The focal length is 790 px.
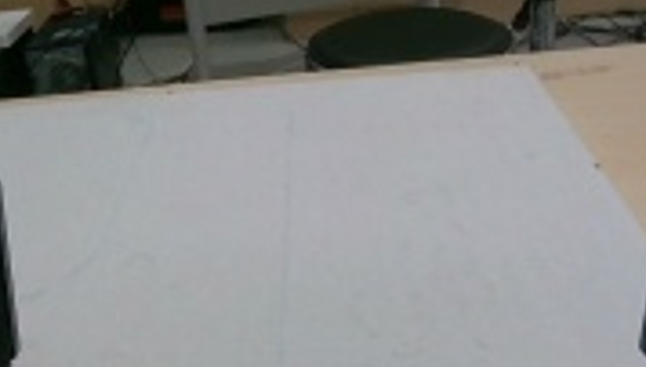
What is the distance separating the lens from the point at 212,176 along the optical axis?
1.114ft

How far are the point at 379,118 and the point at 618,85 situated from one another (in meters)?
0.14

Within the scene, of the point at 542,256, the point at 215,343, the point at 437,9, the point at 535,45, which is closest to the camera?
the point at 215,343

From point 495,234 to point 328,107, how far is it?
0.473ft

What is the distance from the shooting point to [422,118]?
0.38 meters

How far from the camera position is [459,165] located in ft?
1.09

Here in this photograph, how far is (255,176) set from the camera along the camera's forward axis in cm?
33.7

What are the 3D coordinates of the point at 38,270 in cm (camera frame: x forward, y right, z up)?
(27.9, -10.5, -3.2)

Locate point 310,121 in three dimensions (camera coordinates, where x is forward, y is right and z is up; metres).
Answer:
(0.388, -0.007, 0.030)

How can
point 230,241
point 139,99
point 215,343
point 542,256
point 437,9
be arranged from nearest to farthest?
point 215,343 < point 542,256 < point 230,241 < point 139,99 < point 437,9

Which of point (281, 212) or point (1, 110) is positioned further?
point (1, 110)

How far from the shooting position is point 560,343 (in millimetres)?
228

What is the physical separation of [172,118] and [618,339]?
0.25 m

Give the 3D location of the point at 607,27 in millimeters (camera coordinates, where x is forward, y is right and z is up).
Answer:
(2496, 858, 474)

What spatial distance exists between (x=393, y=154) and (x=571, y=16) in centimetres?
243.6

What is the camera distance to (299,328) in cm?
24.0

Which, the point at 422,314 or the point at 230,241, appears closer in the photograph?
the point at 422,314

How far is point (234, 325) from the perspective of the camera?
243mm

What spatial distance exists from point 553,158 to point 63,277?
0.661 ft

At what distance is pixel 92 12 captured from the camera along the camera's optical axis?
6.466ft

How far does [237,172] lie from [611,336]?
0.554ft

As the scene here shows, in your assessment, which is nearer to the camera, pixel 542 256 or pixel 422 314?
pixel 422 314

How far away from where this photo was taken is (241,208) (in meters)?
0.31
